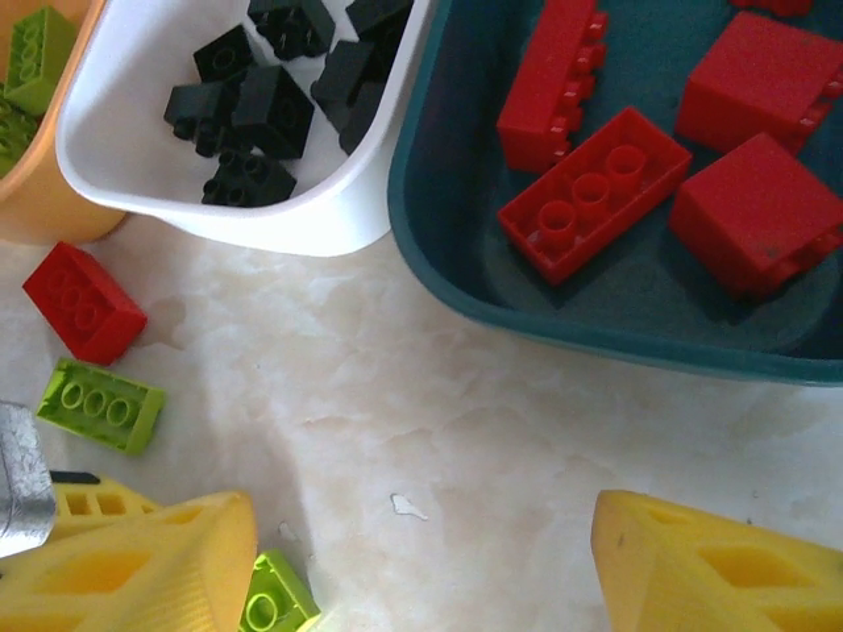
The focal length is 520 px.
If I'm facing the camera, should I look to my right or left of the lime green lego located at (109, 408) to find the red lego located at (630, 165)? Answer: left
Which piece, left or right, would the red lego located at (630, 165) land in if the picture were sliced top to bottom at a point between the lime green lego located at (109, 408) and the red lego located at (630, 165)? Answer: right
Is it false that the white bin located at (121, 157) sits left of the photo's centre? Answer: no
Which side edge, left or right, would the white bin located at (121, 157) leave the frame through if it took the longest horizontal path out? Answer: right
